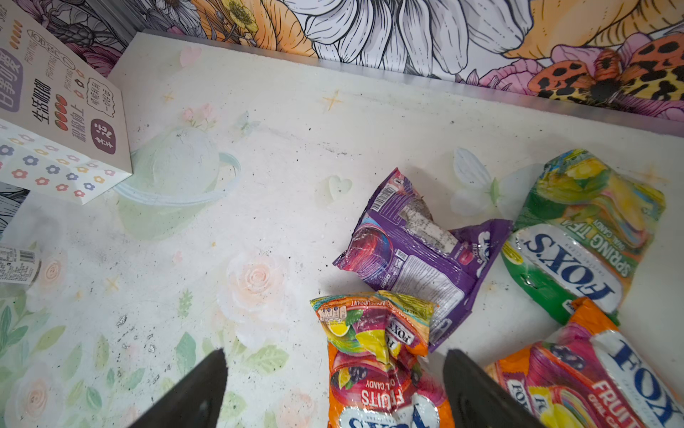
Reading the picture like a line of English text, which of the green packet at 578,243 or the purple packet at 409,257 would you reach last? The green packet
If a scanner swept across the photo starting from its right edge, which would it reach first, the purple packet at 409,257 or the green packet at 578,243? The green packet
